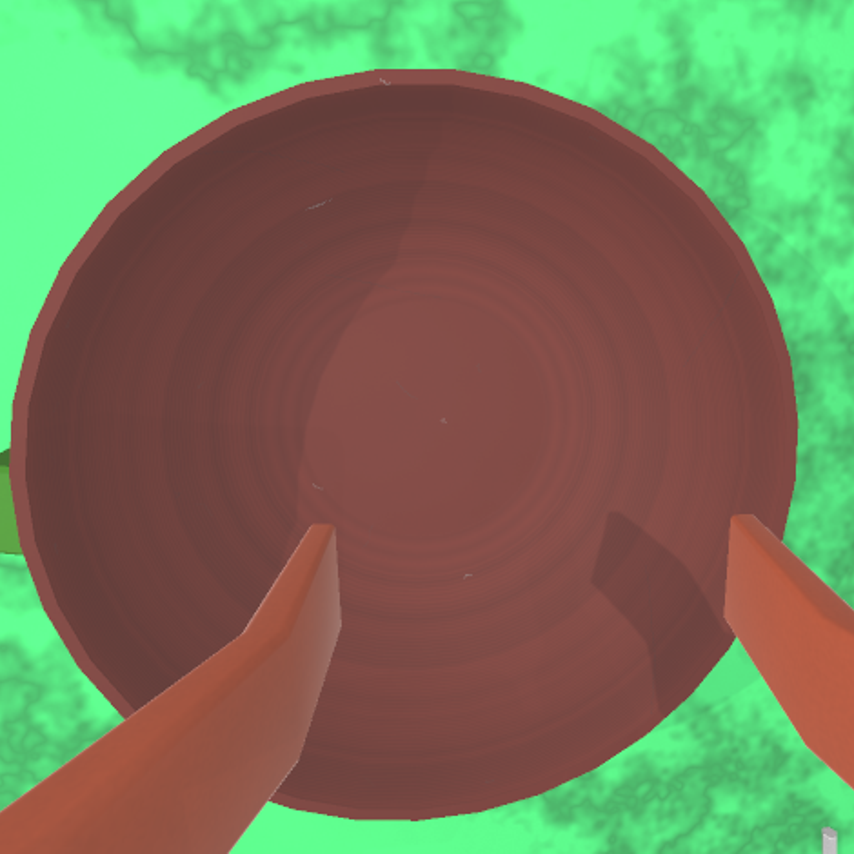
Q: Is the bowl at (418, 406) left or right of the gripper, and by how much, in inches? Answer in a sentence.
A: The left-right offset of the bowl at (418, 406) with respect to the end effector is 1.0 inches left.
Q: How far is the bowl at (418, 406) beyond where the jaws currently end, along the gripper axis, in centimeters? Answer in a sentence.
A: The approach-axis offset between the TCP and the bowl at (418, 406) is 7.8 centimeters.
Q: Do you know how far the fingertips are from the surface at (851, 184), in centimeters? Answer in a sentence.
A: The gap between the jaw tips and the surface at (851, 184) is about 16.1 centimeters.
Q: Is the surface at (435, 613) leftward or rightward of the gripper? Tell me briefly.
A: The surface at (435, 613) lies to the gripper's left.
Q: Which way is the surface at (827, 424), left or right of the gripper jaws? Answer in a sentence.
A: Relative to my fingers, the surface at (827, 424) is on my right.
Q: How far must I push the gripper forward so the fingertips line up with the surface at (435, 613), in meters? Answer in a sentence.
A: The gripper's remaining advance to be level with the surface at (435, 613) is 0.068 meters.
